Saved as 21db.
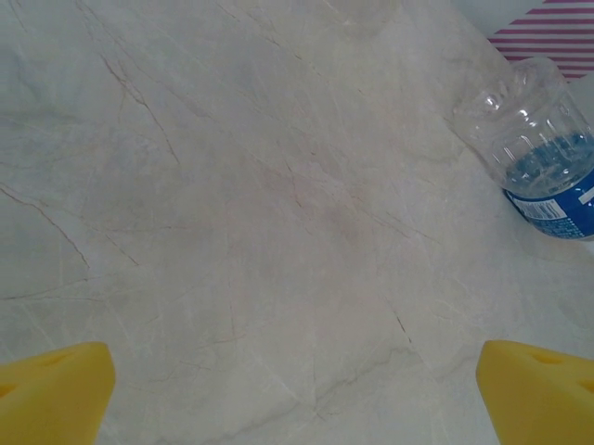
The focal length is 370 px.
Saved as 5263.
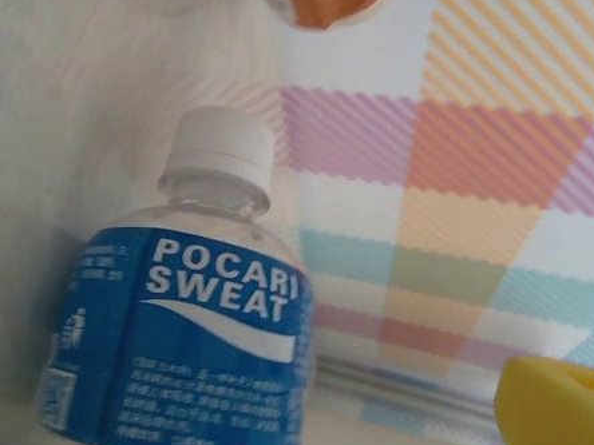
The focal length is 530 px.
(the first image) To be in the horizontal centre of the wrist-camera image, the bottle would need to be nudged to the left.
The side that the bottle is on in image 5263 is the left.
